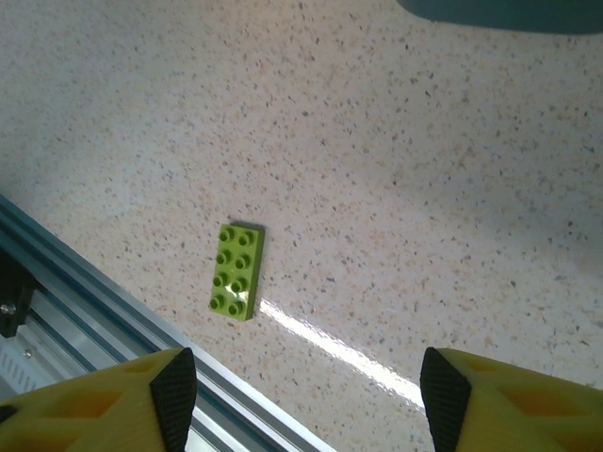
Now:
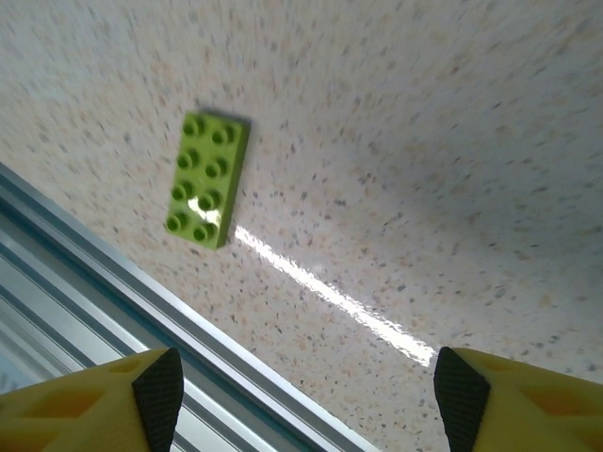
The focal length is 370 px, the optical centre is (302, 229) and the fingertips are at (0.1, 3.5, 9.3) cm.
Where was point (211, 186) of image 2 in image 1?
[240, 275]
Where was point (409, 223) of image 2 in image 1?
[380, 290]
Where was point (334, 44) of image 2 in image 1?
[315, 173]
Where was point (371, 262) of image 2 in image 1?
[357, 322]
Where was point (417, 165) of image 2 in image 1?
[380, 248]
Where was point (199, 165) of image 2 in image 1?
[231, 260]
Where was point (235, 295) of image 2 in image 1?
[261, 356]
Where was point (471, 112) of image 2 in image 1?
[410, 209]
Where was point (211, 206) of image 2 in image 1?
[240, 289]
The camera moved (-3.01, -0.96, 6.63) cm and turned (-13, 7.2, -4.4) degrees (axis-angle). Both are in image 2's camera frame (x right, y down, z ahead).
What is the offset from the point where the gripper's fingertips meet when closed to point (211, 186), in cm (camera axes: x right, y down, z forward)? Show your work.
In image 1: (240, 275)
Lens distortion: small
With the camera's turn undone = (240, 275) rotated by (13, -7.2, 4.4) degrees = (191, 184)
Parallax in x = 191 - 211 = -20 px
Pixels from centre = 191 - 302 = -111 px
Depth = (focal length * move right - pixels from centre * move ahead) / parallax = (370 * (-3.01) - (-111) * 6.63) / (-20) = (-1113.7 - (-735.93)) / (-20) = -377.77 / (-20) = 18.9 cm
Right of the camera = (x - centre x) * depth / focal length = (211 - 302) * 18.9 / 370 = -4.6 cm
Down from the camera = (y - centre y) * depth / focal length = (186 - 229) * 18.9 / 370 = -2.2 cm
Offset = (right, down, depth) - fingertips = (-4.6, -2.2, 18.9) - (0.1, 3.5, 9.3) = (-4.7, -5.7, 9.6) cm
Between the fingers? no
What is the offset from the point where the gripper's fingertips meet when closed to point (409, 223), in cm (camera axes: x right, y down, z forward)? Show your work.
In image 1: (380, 290)
Lens distortion: small
With the camera's turn undone = (380, 290) rotated by (13, -7.2, 4.4) degrees = (330, 209)
Parallax in x = 330 - 409 = -79 px
Pixels from centre = 330 - 302 = 28 px
Depth = (focal length * move right - pixels from centre * move ahead) / parallax = (370 * (-3.01) - 28 * 6.63) / (-79) = (-1113.7 - 185.64) / (-79) = -1299.34 / (-79) = 16.4 cm
Right of the camera = (x - centre x) * depth / focal length = (409 - 302) * 16.4 / 370 = 4.7 cm
Down from the camera = (y - centre y) * depth / focal length = (223 - 229) * 16.4 / 370 = -0.3 cm
Offset = (right, down, depth) - fingertips = (4.7, -0.3, 16.4) - (0.1, 3.5, 9.3) = (4.6, -3.8, 7.1) cm
Between the fingers? no
